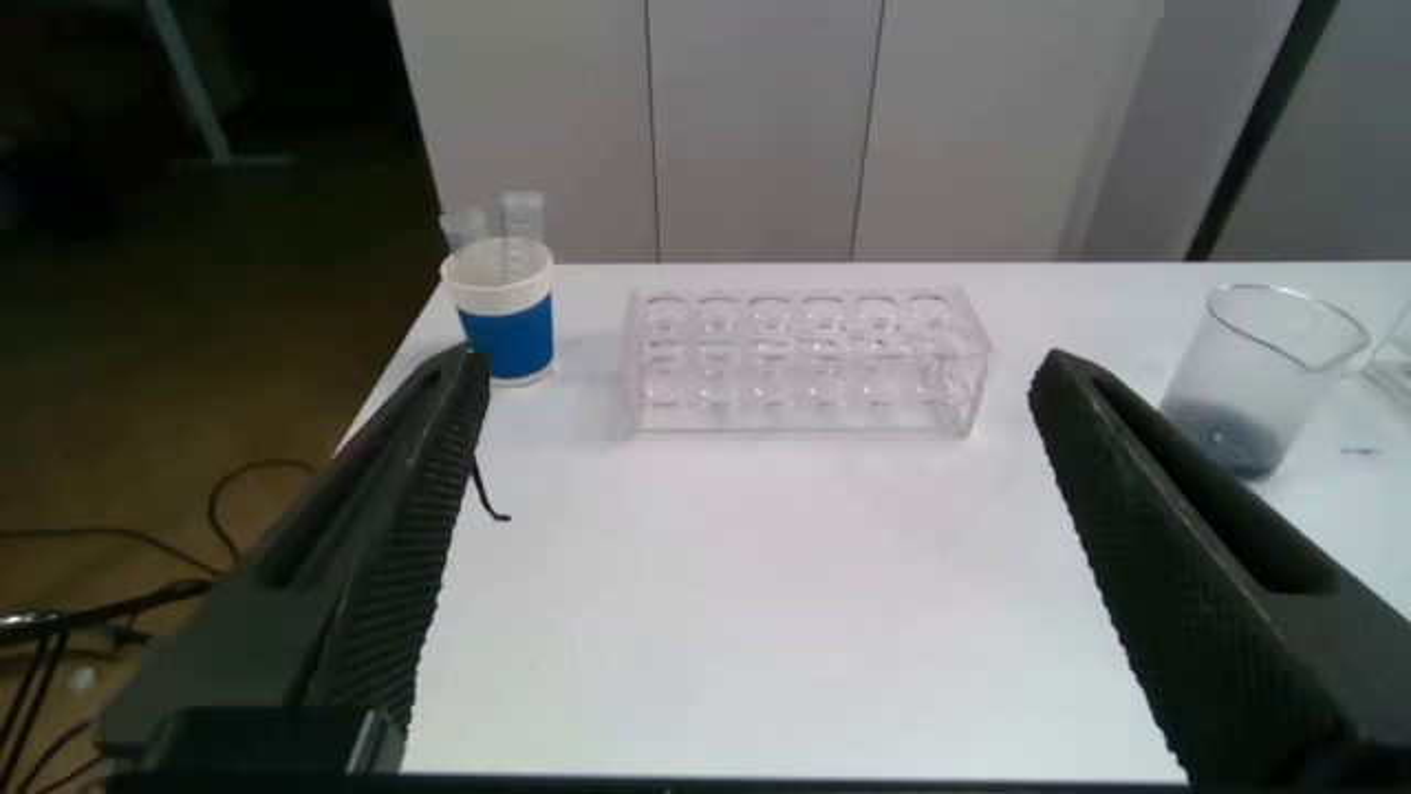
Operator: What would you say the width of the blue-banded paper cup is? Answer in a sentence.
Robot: The breadth of the blue-banded paper cup is about 6.4 cm.
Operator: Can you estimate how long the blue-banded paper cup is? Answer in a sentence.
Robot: A ruler laid along the blue-banded paper cup would read about 10.6 cm.
